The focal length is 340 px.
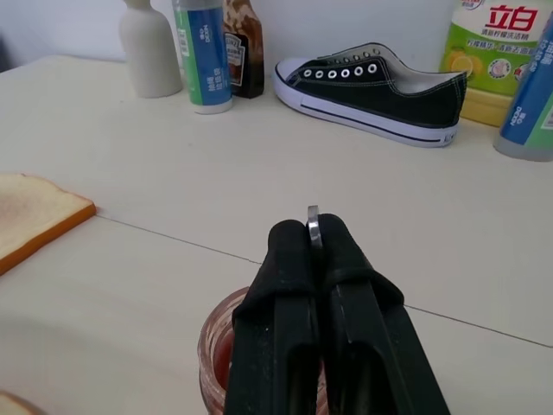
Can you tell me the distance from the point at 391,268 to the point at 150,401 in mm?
189

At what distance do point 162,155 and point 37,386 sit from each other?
27.3 cm

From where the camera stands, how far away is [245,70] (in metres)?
0.51

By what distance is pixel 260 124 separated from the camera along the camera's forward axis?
1.538 feet

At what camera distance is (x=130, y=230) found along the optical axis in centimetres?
31.0

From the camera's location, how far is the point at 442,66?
459mm

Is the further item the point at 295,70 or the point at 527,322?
the point at 295,70

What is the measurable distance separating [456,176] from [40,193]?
0.43m

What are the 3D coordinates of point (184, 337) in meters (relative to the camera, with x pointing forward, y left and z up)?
(0.226, 0.059, -0.086)

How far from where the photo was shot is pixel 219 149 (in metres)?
0.42

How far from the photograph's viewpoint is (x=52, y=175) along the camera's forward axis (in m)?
0.39

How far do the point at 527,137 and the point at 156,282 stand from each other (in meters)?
0.41

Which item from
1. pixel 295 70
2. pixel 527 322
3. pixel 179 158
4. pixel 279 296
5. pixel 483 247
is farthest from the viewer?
pixel 295 70

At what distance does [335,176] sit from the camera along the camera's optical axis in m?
0.37

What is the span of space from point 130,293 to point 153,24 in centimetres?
43.0

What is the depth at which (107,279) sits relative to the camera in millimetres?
266

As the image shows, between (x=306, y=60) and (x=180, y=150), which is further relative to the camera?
(x=306, y=60)

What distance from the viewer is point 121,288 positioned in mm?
259

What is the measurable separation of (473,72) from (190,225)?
0.40 metres

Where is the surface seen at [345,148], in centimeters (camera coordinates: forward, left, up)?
(41.3, -8.6, 7.2)

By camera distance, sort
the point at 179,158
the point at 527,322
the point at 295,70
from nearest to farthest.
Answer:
the point at 527,322
the point at 179,158
the point at 295,70

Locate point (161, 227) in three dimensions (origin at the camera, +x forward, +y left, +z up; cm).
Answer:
(31.1, 10.3, -1.8)
